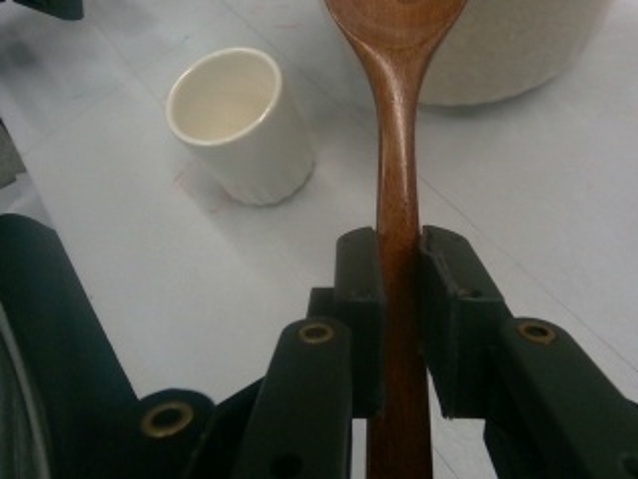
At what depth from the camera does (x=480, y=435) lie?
0.194 metres

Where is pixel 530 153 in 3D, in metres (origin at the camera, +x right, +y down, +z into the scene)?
(0.121, -0.049, 0.240)

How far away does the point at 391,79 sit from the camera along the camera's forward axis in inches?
4.25

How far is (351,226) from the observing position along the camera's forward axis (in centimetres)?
25.4

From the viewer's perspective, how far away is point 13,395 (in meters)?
0.336

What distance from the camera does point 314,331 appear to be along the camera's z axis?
0.072m

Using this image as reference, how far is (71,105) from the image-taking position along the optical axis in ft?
1.183

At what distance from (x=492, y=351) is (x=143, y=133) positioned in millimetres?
316

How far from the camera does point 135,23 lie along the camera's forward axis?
385mm

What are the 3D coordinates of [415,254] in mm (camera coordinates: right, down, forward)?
(21, 3, 95)

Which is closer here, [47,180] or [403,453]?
[403,453]

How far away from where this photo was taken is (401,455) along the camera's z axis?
8.2cm

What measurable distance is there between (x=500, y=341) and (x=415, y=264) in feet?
0.100

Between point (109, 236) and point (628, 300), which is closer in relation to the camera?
point (628, 300)

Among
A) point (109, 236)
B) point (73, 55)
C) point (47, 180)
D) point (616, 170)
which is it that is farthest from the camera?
point (73, 55)

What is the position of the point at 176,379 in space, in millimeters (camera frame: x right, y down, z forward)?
(-77, 76, 246)

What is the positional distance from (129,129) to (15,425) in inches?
8.82

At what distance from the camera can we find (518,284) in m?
0.214

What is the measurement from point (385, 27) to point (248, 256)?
179mm

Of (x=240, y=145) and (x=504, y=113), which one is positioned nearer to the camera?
(x=240, y=145)

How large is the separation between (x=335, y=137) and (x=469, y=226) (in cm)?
10.5

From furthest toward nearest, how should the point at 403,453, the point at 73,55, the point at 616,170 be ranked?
the point at 73,55
the point at 616,170
the point at 403,453
